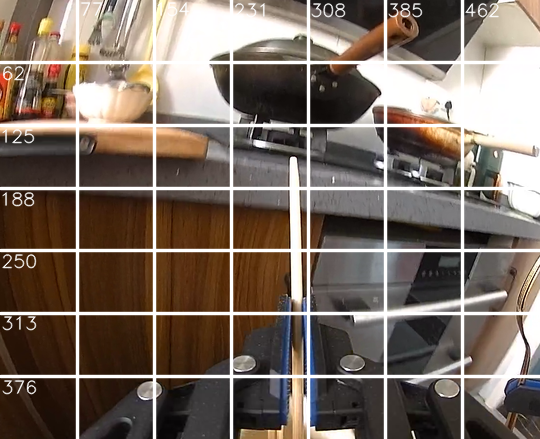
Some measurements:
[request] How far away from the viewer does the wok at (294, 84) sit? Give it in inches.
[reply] 18.1
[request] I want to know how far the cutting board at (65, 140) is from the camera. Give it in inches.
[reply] 7.0
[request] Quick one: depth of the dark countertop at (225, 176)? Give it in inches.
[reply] 11.6
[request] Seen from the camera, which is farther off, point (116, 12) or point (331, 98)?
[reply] point (116, 12)
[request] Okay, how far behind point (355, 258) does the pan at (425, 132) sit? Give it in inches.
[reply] 9.2
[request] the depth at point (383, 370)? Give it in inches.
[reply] 2.8
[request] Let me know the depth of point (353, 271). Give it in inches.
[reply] 16.6
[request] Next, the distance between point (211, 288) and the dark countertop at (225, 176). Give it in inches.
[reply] 5.8
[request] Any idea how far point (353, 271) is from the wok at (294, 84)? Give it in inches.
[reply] 12.3
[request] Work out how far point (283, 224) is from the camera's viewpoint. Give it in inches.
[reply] 14.3
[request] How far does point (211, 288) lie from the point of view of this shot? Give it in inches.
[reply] 14.2
